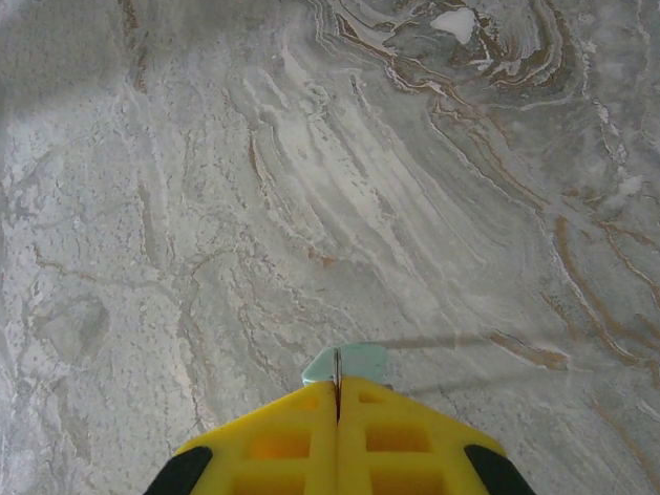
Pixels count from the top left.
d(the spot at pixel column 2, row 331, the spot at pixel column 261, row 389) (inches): 5.2
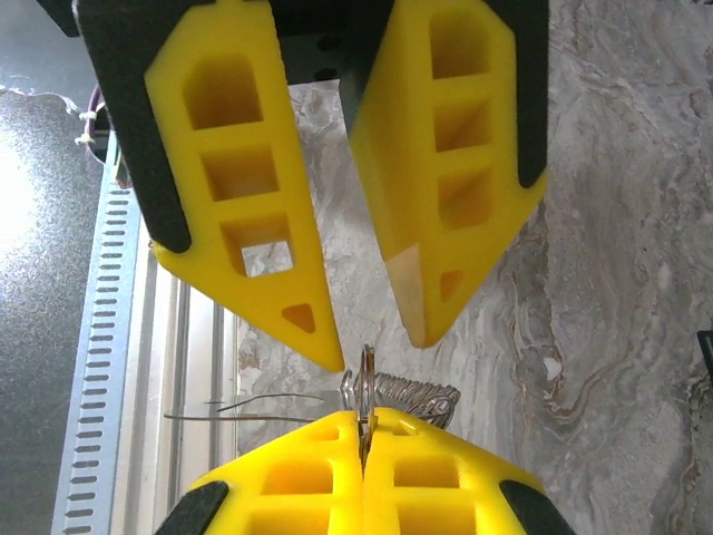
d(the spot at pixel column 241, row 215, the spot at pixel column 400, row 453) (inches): 1.9
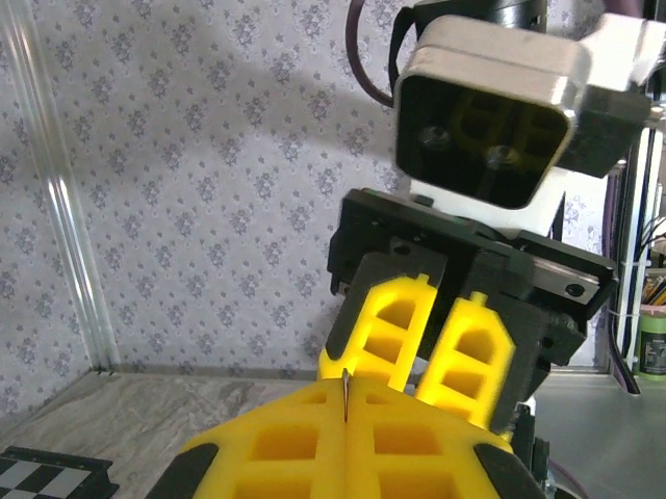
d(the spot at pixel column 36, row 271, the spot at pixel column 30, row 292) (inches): 1.6
